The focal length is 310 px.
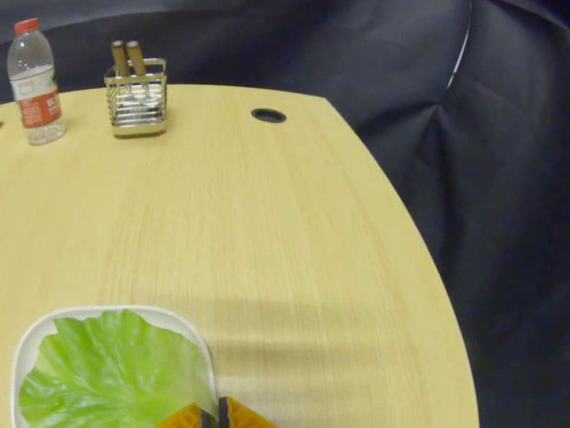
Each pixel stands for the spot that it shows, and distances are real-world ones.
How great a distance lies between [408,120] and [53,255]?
87.4cm

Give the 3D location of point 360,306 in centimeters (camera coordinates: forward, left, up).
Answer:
(23.1, -6.3, -8.1)

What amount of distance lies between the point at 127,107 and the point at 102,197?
14.9 cm

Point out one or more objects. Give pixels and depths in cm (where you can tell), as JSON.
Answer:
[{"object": "white rounded-square tray", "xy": [20, 367], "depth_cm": 12.0}, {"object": "red cap", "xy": [28, 27]}, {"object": "pale wooden desk", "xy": [221, 204], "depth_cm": 29.5}, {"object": "bright green lettuce leaf", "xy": [99, 387], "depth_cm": 12.1}]

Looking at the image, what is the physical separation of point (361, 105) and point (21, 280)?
2.716 ft

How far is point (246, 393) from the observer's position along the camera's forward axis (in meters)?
0.157

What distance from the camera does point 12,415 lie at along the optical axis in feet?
0.294

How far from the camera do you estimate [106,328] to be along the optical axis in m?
0.156

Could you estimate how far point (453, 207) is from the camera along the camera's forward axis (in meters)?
0.717

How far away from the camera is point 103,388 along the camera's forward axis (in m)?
0.122

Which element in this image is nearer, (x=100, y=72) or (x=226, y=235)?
(x=226, y=235)

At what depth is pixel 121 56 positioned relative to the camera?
0.792ft

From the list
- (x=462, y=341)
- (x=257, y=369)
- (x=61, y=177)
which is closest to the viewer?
(x=257, y=369)

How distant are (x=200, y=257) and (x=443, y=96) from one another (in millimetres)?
813

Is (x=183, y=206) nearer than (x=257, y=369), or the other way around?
(x=257, y=369)

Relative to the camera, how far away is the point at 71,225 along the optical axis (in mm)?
237

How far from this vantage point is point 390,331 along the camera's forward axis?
21.6 centimetres

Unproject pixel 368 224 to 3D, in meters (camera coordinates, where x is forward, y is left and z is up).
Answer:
(0.318, -0.088, -0.011)
